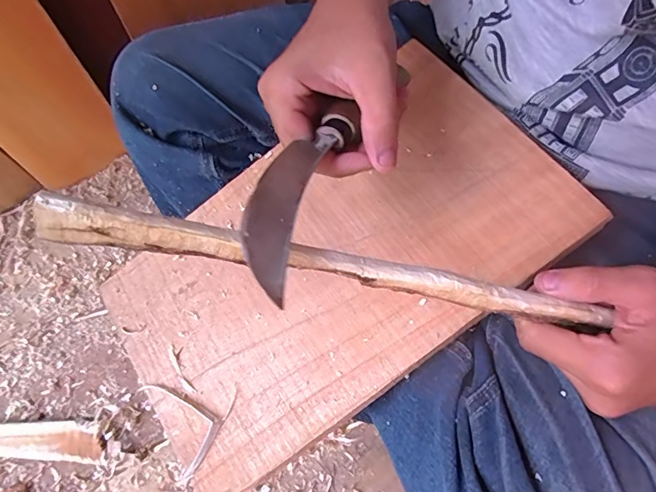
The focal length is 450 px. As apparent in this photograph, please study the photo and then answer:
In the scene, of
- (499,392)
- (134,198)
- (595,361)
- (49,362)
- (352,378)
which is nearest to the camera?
(595,361)

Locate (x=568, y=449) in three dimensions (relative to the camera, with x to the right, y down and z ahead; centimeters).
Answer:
(13.0, 11.0, 24.3)

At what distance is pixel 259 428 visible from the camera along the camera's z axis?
11.82 inches

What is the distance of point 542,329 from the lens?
0.820 feet

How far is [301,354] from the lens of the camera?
0.31 m

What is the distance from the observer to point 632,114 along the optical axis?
0.27 meters

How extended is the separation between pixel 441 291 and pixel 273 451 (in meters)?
0.16

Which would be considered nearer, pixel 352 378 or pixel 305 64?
pixel 305 64

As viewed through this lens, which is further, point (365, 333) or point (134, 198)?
point (134, 198)

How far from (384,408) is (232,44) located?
316 mm

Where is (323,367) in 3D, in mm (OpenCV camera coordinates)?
(-3, 81, 302)

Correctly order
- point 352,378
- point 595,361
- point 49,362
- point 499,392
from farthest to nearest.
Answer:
point 49,362 → point 352,378 → point 499,392 → point 595,361

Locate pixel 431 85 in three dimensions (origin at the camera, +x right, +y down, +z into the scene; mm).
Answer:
(80, -124, 350)

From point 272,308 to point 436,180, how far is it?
0.487ft

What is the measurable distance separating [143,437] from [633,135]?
497 millimetres

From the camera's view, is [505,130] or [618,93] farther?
[505,130]

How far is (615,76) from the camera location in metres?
0.27

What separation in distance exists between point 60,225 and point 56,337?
38.7 cm

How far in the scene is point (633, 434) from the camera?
0.858 ft

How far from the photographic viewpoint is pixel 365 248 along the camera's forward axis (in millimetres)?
320

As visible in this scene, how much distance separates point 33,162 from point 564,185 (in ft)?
1.70

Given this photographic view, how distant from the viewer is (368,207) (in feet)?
1.08

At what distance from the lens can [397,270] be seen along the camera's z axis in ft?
0.71
